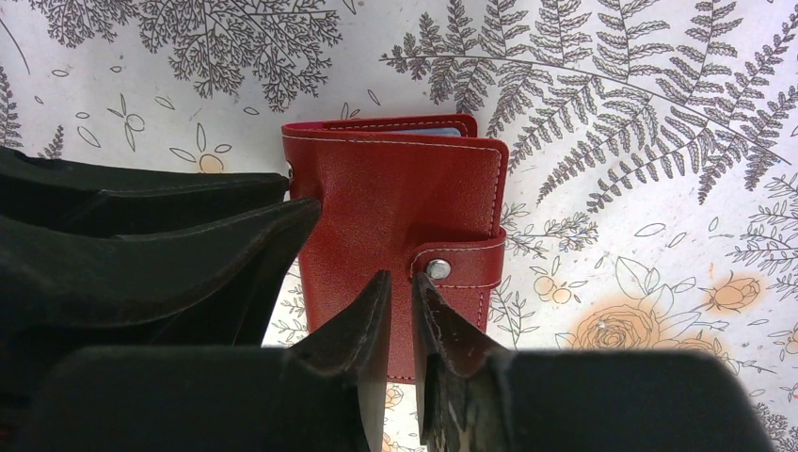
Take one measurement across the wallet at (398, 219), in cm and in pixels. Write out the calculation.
Actual size ~ 11.2 cm
Endpoints: (393, 118), (408, 382)
Size in the image = sqrt((408 - 393)**2 + (382 - 118)**2) = 264 px
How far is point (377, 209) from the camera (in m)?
0.15
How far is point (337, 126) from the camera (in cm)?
15.3
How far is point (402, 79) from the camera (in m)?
0.15
